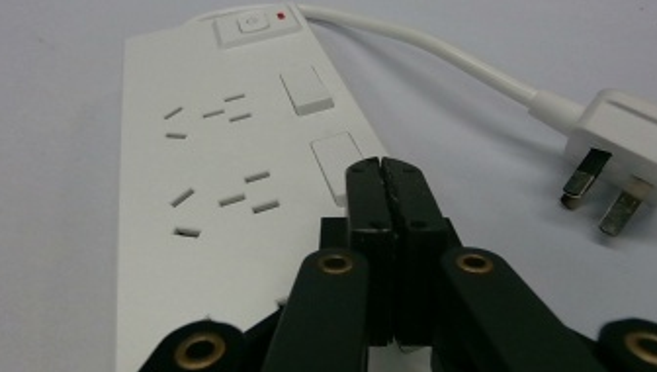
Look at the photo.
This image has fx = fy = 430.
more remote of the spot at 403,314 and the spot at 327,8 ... spot at 327,8
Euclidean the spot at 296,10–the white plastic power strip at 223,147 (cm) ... 9.4
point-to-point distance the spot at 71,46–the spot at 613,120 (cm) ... 27.5
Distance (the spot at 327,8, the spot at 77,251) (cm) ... 17.2
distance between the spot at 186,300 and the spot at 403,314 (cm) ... 5.8
